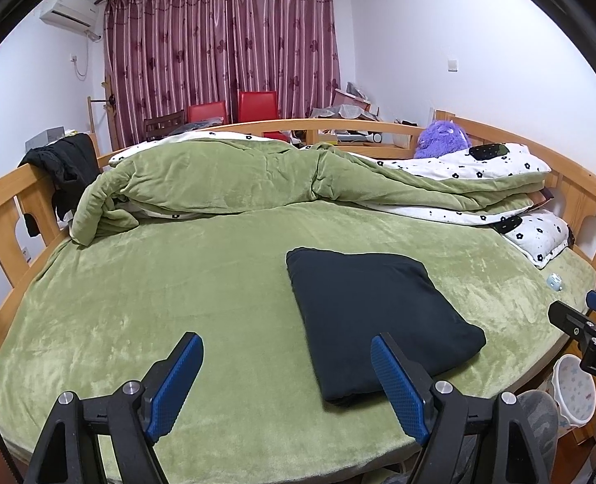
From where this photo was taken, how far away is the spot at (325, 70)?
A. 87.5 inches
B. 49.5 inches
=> A.
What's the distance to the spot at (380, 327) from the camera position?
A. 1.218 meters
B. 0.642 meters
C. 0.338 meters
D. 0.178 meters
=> C.
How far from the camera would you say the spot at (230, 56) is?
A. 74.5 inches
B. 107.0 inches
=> A.
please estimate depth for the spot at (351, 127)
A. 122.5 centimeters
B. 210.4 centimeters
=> A.
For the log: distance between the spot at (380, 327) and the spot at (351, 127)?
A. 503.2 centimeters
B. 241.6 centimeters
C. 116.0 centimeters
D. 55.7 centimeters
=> C.
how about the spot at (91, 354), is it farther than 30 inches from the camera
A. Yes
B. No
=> B.
